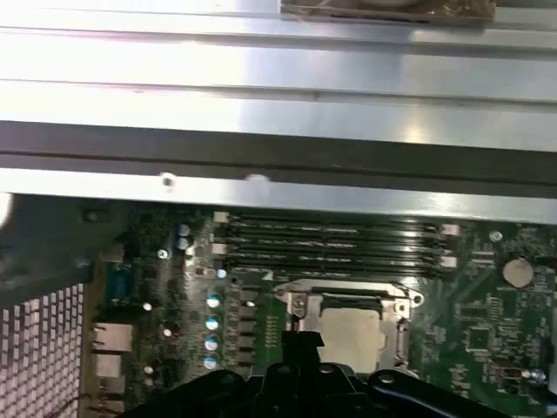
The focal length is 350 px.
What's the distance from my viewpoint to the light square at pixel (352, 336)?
around 23.2 cm
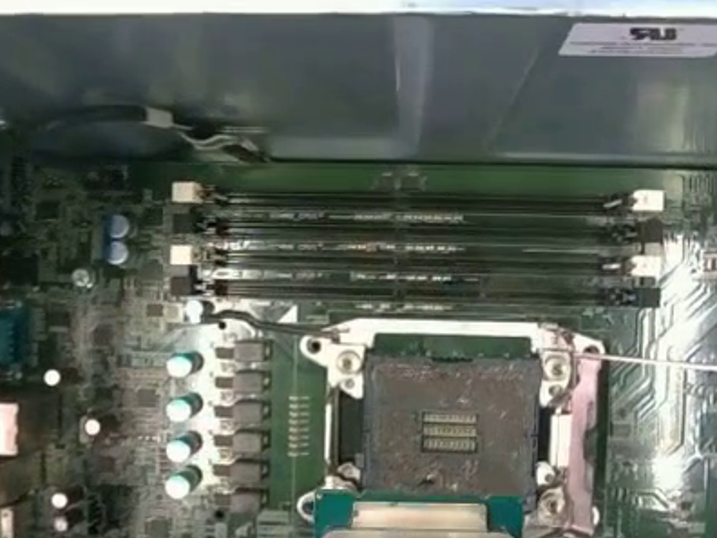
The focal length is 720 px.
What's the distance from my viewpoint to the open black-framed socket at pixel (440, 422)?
around 24.1 cm
